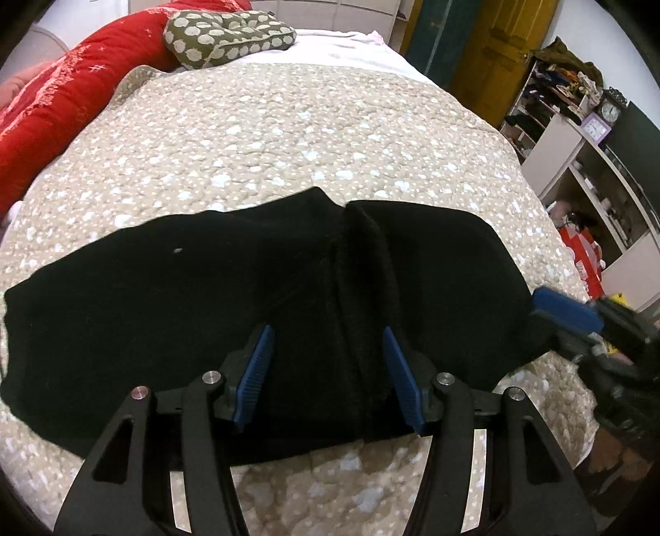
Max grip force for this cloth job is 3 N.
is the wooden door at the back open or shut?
It looks shut.
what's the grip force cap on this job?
The grip force cap is 3 N.
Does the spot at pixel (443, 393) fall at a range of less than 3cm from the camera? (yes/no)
No.
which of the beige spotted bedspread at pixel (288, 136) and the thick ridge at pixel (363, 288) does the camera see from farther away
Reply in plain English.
As for the beige spotted bedspread at pixel (288, 136) and the thick ridge at pixel (363, 288), the farther away is the beige spotted bedspread.
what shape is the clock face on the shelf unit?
round
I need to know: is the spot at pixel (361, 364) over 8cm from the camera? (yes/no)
Yes.
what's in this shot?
Black gripper fingers with blue pads are at a dark cloth lying on a beige patterned bedspread, with a red cover, a green patterned pillow and a cluttered shelf unit behind.
